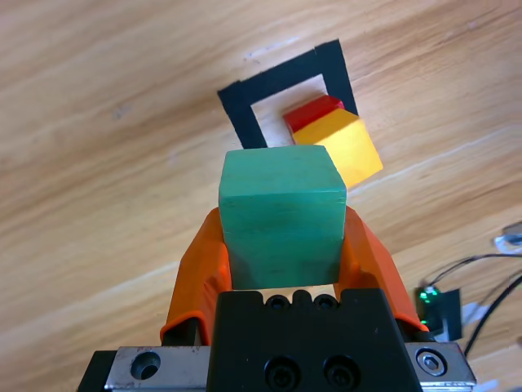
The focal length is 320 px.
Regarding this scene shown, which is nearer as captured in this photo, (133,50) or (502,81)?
(133,50)

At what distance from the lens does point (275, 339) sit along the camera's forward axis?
67mm

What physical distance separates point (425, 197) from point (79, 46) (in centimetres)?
32.7

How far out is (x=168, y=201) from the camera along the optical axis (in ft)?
0.949

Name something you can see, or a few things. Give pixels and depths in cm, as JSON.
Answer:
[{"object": "green cube", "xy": [282, 214], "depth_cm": 10.2}]

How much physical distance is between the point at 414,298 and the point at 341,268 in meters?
0.313

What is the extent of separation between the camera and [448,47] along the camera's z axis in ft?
0.850

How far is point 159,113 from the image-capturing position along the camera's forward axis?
257mm

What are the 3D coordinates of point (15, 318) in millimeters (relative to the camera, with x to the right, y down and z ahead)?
(-249, 123, 324)

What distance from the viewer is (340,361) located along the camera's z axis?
64 mm

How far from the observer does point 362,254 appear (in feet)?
0.330

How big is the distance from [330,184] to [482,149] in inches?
10.99

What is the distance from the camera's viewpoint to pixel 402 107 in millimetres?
276

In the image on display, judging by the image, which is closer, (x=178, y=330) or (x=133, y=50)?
(x=178, y=330)

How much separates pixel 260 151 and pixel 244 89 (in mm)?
148

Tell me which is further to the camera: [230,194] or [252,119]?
[252,119]

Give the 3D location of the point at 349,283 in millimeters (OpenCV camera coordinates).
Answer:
(29, 27, 103)

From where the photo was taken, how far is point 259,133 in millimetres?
272
